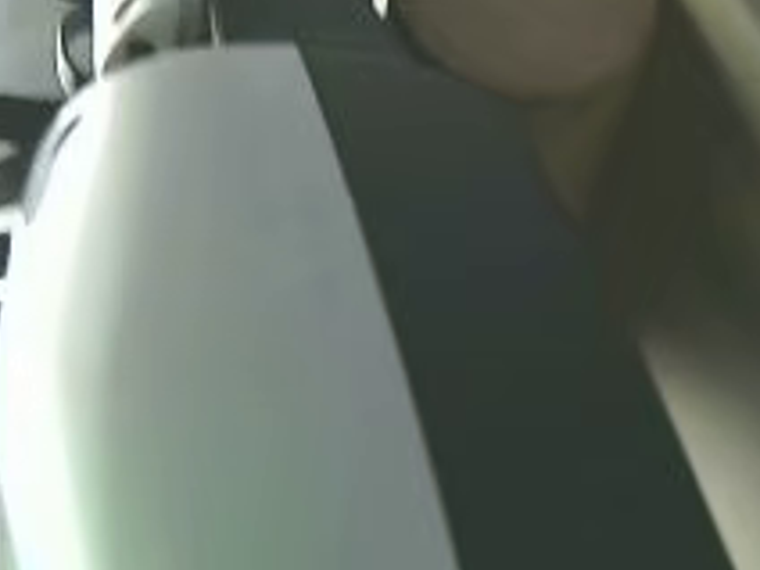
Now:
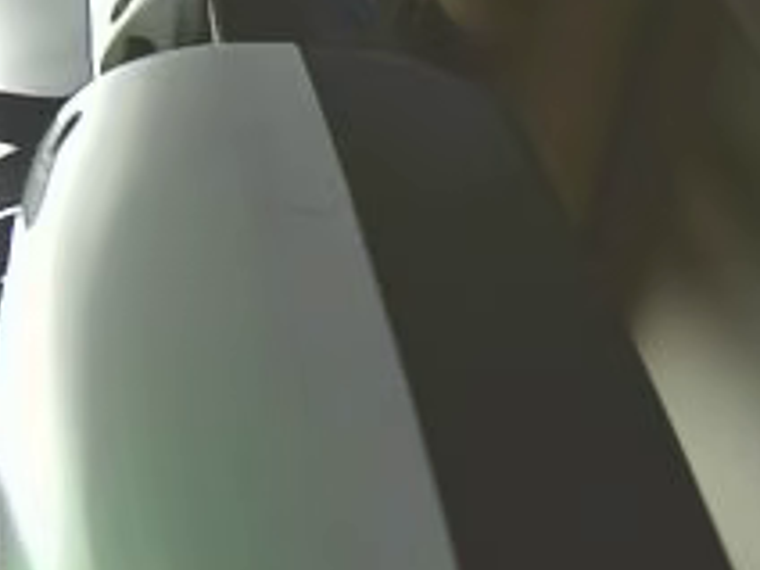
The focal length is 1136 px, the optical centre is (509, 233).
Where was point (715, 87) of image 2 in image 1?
out of view
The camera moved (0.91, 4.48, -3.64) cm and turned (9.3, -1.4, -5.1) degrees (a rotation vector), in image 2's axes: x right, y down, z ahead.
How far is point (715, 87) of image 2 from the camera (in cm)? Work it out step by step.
Match in image 1: out of view, so can't triangulate
Depth by eye ≈ 13.6 cm
